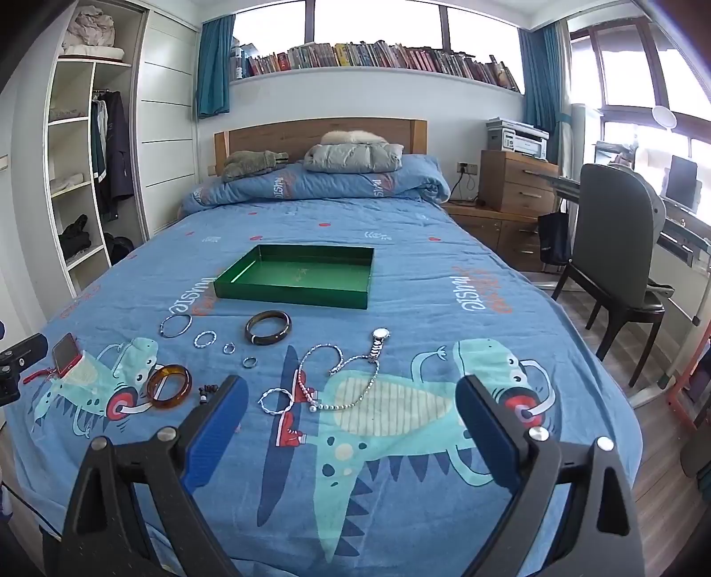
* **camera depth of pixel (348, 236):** 835 millimeters
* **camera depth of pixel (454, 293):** 514 millimeters
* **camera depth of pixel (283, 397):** 308 millimeters
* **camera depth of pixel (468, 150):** 1713 millimeters
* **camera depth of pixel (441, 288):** 536 millimeters
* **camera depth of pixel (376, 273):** 598 millimeters
